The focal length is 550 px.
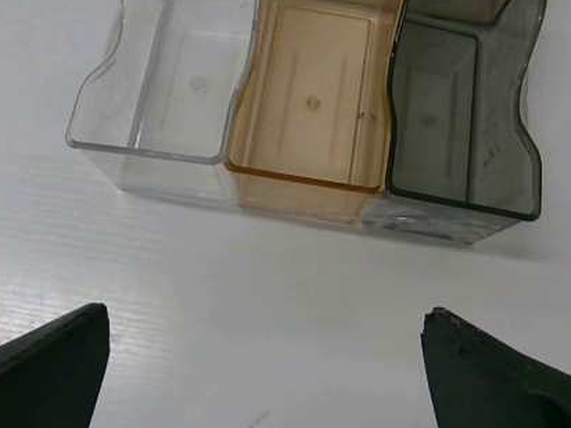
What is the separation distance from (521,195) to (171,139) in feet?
0.66

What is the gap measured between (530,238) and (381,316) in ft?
0.34

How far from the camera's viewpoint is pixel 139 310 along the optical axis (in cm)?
30.5

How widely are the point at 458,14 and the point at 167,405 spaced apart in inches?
12.07

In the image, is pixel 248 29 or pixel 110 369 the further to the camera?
pixel 248 29

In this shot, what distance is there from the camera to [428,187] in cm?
33.4

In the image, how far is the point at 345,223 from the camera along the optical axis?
1.069ft

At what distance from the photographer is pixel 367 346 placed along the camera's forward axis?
30.5cm

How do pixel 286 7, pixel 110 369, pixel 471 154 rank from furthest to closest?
pixel 286 7
pixel 471 154
pixel 110 369

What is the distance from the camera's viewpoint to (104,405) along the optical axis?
289mm

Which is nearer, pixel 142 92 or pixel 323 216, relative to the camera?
pixel 323 216

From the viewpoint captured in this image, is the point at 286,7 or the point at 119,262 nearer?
the point at 119,262

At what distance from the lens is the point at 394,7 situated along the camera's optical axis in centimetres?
35.4

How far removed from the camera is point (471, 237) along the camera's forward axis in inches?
12.33

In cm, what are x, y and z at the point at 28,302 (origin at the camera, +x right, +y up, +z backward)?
(-14.5, -5.0, -30.3)

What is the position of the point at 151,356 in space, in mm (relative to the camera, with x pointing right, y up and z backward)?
(-74, -79, -298)

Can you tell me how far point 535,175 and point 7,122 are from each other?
11.97 inches

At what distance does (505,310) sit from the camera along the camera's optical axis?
1.032 ft

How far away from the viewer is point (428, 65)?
361mm

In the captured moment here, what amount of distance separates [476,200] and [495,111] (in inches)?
2.22

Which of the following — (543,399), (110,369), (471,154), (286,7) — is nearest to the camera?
(543,399)

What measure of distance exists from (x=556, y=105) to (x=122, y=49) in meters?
0.28

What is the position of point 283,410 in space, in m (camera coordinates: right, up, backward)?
(-0.001, -0.108, -0.292)
